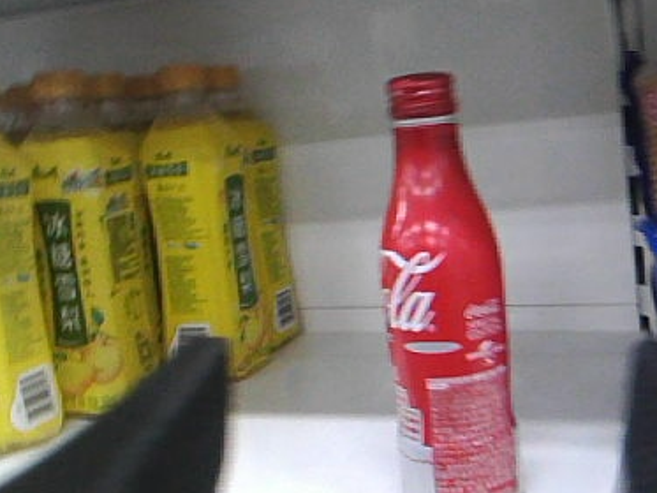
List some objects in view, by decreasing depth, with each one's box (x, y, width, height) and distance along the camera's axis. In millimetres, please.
1. yellow bottle: [208, 65, 93, 287]; 659 mm
2. yellow bottle: [90, 72, 74, 300]; 578 mm
3. yellow bottle: [141, 65, 127, 314]; 567 mm
4. yellow bottle: [21, 70, 139, 344]; 523 mm

